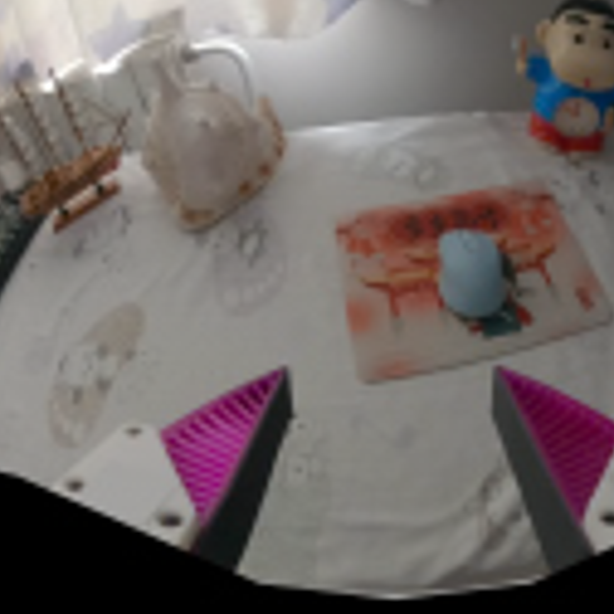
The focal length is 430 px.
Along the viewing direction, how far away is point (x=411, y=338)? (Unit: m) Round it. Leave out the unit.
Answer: 0.39
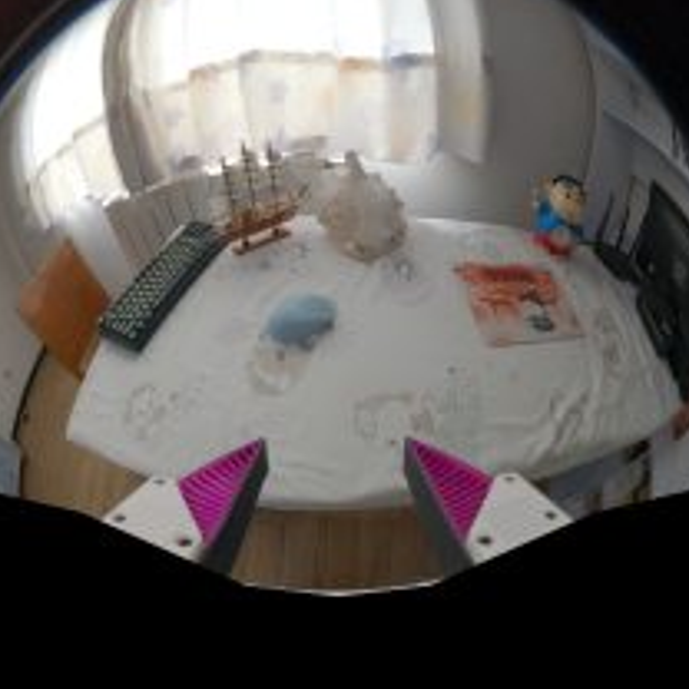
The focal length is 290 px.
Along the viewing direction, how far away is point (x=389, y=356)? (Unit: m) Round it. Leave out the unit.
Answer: 0.40
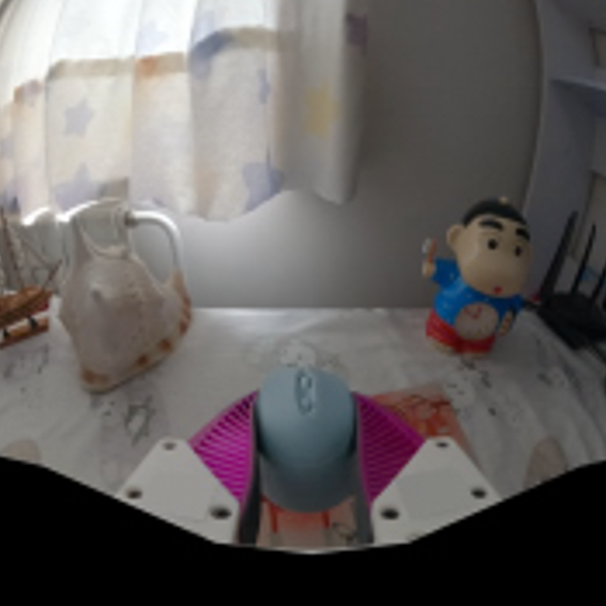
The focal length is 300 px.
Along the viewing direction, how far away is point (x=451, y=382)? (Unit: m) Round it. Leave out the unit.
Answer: 0.36
